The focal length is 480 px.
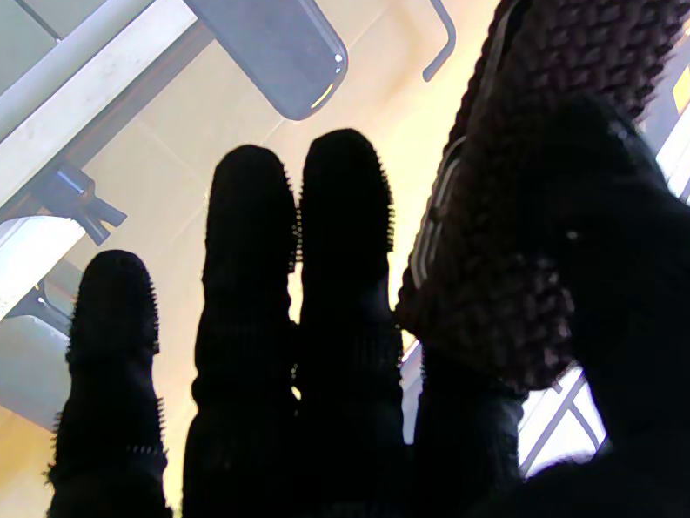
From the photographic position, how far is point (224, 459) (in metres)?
0.089

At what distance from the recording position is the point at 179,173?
1.146 ft

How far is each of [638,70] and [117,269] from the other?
0.125 meters

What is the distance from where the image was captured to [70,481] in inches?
3.81

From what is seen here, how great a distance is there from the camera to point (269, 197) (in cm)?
10.2

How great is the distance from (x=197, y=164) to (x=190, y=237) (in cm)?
5.5

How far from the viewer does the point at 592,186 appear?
2.92 inches

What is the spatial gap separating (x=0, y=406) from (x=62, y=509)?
28.8 centimetres

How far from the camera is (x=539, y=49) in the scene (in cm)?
9.7

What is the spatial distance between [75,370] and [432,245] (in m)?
0.090

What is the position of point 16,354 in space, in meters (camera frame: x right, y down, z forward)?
(-0.225, 0.065, 0.312)

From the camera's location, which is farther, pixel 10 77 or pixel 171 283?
pixel 171 283

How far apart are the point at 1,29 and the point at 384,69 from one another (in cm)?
28.9

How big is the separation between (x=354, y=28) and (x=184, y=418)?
14.02 inches

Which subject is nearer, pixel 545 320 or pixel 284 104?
pixel 545 320

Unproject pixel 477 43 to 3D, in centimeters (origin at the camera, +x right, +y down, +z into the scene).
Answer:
(13.2, -21.7, 48.6)

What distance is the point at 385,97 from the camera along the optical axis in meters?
0.434

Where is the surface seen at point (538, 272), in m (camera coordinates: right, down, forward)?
(0.037, 0.003, 0.094)

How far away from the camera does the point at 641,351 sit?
59mm

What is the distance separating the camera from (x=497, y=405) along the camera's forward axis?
0.369ft

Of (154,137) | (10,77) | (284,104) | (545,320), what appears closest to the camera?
(545,320)

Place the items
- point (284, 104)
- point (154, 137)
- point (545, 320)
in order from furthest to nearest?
point (284, 104), point (154, 137), point (545, 320)

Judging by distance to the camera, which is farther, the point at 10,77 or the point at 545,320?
the point at 10,77
